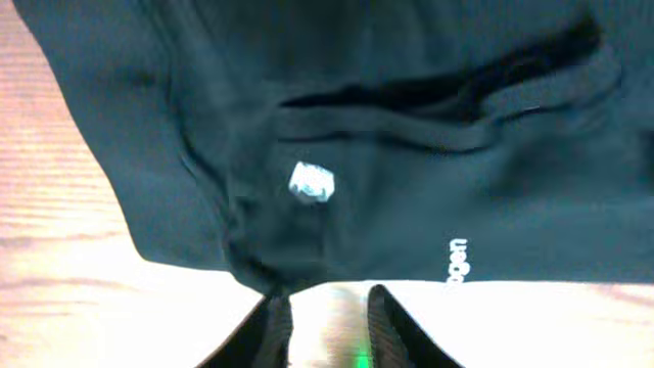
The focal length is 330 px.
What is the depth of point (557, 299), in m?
0.226
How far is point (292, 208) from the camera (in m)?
0.201
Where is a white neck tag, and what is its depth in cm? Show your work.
Location: (311, 183)
Edge pixels: (290, 177), (333, 192)
Size in the image = √((333 − 290)² + (192 − 177)²) = 46 px
Physical size ≈ 2.6 cm
Depth = focal length × physical size ÷ size in the image = 330 × 2.6 ÷ 46 = 18.7 cm
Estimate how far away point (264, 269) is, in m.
0.218
